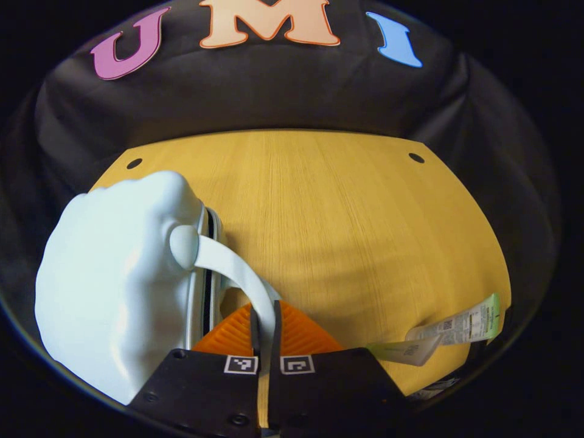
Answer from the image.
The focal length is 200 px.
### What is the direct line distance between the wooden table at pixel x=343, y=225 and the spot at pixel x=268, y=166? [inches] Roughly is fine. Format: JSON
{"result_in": 8}

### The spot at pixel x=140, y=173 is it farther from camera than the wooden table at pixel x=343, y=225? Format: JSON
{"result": true}

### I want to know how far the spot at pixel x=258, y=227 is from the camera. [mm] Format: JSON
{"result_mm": 299}

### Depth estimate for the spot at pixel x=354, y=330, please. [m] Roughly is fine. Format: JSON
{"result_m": 0.20}

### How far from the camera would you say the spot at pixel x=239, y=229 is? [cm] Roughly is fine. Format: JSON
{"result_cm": 29}

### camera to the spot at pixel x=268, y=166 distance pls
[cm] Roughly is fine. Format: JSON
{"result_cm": 40}

